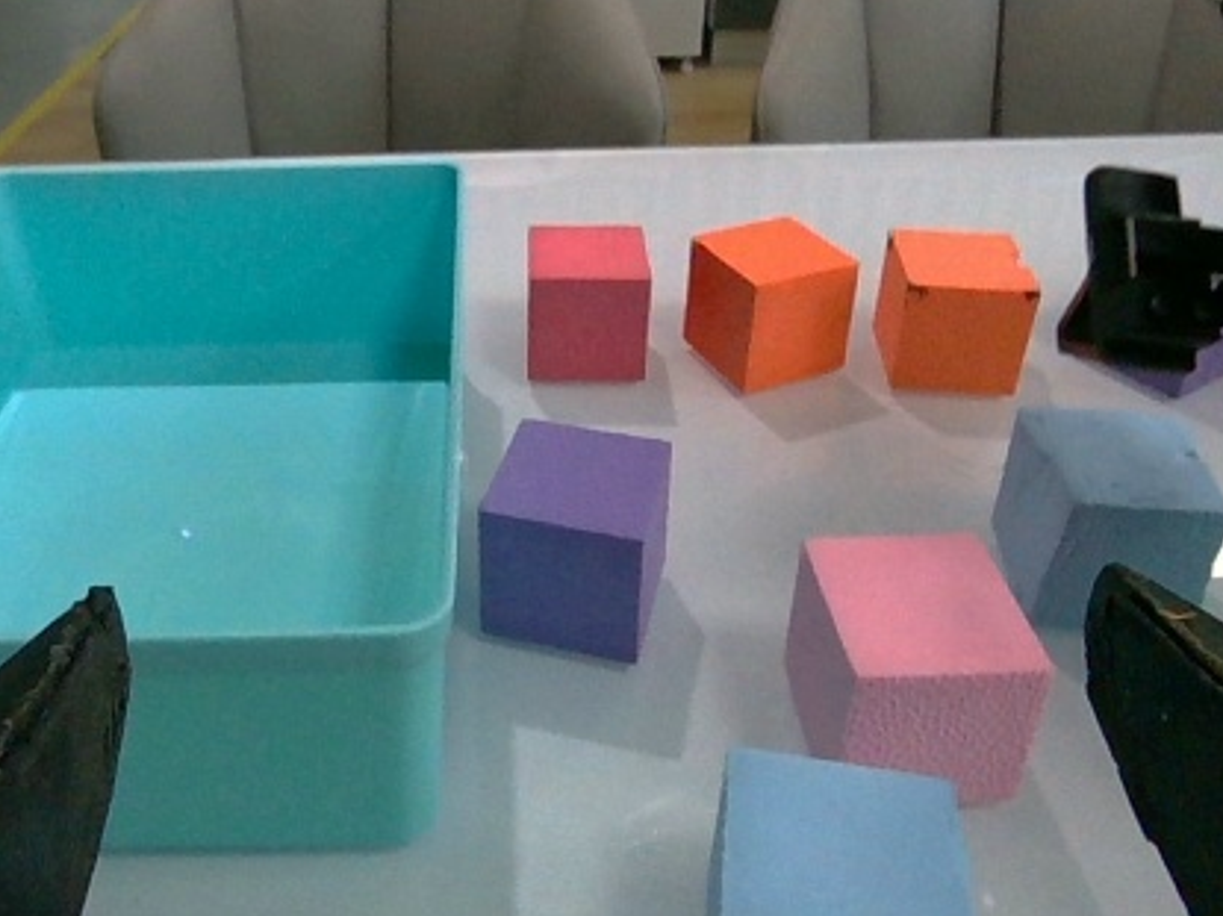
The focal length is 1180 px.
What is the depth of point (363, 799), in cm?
34.4
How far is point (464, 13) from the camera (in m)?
1.041
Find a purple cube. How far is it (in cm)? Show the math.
Position in the image: (576, 505)
Edge pixels: (553, 647), (589, 432)
Span in pixels = √((589 - 553)² + (647 - 432)²) = 218 px
True span ≈ 7.9 cm
Distance = focal length · true span / span in pixels = 1180 · 7.9 / 218 = 42.8 cm
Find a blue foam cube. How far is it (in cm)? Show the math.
Position in the image: (838, 861)
Edge pixels: (711, 885), (968, 885)
Span in pixels = 968 - 711 = 257 px
True span ≈ 6.1 cm
Distance = focal length · true span / span in pixels = 1180 · 6.1 / 257 = 28.0 cm
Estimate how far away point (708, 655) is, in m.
0.430
